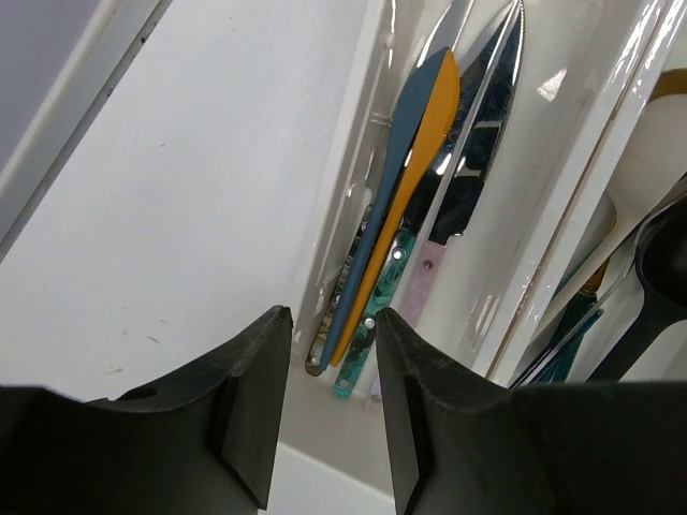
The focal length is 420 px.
Question: How far forward of the tool tip is the black spoon, along the tool axis in cm? Digits only.
Answer: 3.6

Question: Looking at the image, is the teal handle @ x=404, y=241 situated on the gripper's left or right?
Answer: right

Question: Identify whether the black spoon is left or right of the gripper in the image.
Answer: right

